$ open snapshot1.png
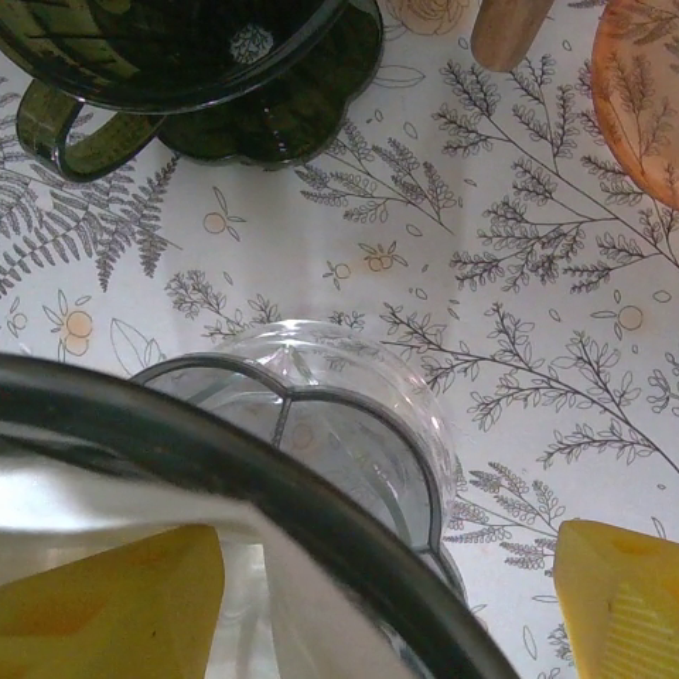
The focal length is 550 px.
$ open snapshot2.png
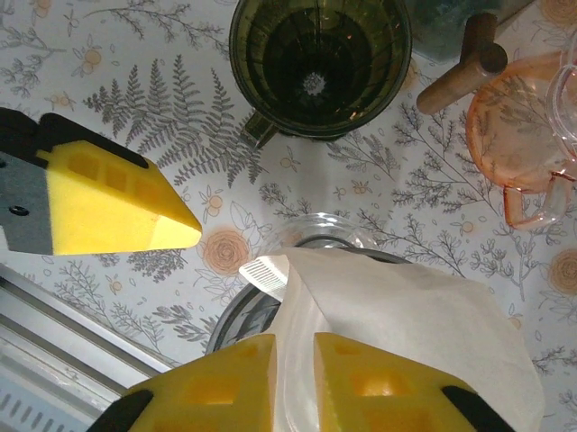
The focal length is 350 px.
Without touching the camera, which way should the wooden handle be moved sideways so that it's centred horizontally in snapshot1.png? Left.
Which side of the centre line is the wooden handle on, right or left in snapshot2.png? Right.
